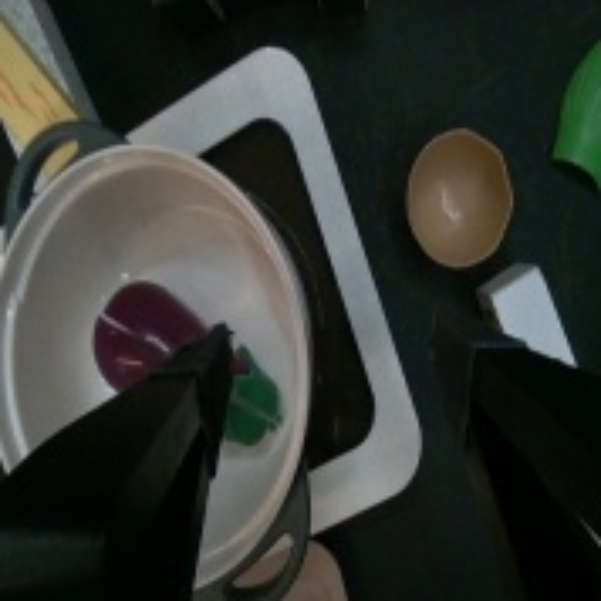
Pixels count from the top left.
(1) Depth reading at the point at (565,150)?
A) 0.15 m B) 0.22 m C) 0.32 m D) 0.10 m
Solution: B
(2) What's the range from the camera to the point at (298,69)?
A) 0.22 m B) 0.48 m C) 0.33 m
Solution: A
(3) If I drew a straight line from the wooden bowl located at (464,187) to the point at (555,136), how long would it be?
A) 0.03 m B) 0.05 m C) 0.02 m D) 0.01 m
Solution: B
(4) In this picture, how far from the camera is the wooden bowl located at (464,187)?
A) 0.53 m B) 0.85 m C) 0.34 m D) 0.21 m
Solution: D
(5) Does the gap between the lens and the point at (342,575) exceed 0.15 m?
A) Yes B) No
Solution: A
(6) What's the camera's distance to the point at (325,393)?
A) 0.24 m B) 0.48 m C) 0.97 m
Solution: A
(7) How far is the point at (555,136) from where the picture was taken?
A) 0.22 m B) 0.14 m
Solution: A
